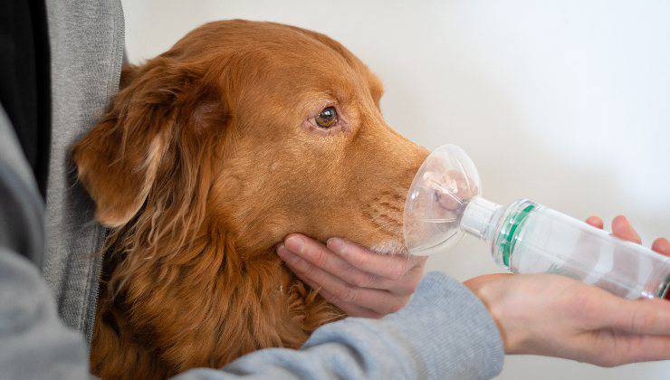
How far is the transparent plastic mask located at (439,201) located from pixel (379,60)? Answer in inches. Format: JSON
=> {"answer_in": 10.2}
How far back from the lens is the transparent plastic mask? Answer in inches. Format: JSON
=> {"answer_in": 21.2}
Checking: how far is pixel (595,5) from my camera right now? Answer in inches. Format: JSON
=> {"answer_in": 26.3}
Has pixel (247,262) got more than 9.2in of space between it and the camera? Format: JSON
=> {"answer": true}
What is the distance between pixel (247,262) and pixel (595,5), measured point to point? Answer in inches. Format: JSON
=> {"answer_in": 14.4}
